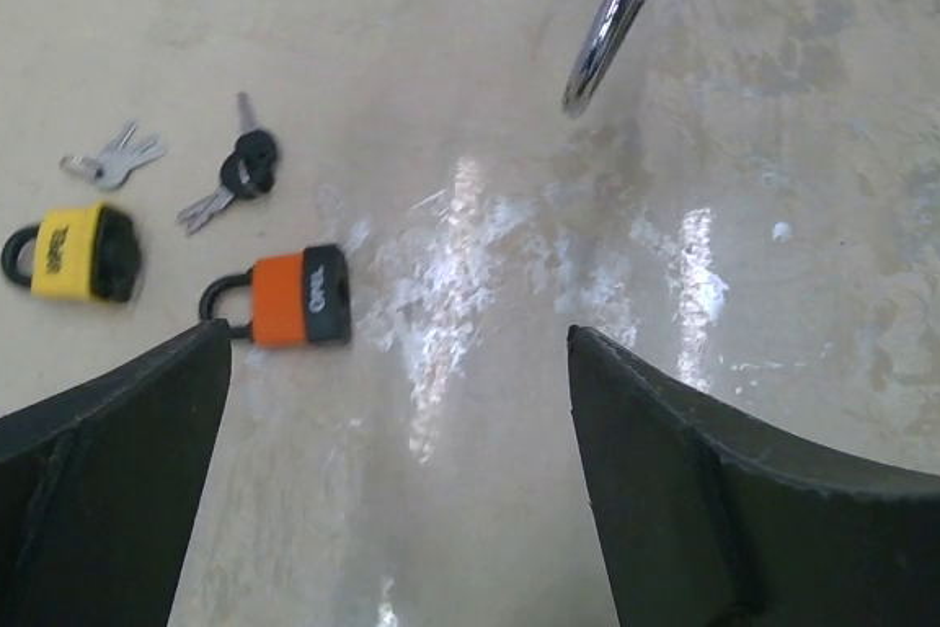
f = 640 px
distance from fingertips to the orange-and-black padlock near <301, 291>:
0.147m.
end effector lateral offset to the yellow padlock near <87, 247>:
Left by 0.153m.
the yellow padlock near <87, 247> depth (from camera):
0.296m.
